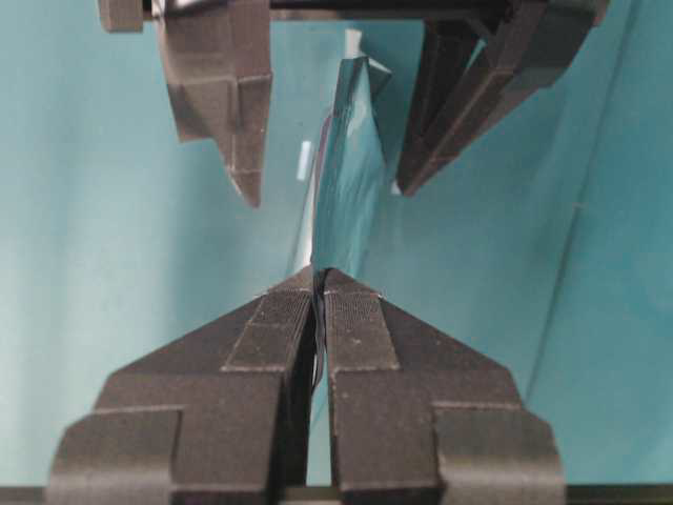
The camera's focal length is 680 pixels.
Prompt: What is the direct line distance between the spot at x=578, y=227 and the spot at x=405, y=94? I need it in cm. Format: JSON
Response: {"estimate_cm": 10.8}

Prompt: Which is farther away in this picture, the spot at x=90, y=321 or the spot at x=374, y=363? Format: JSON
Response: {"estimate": "spot at x=90, y=321"}

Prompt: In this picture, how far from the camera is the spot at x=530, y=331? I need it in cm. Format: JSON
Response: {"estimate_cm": 34.5}

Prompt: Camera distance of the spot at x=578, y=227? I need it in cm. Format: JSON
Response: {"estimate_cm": 32.7}

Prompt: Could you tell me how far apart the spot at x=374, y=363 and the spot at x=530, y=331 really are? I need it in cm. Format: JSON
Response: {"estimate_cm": 26.9}

